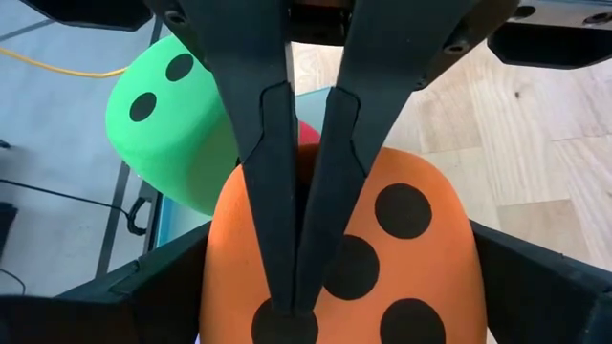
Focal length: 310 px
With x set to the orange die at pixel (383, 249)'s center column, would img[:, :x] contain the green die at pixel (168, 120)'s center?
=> yes
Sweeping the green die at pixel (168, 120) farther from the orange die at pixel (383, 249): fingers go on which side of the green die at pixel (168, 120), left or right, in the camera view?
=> right
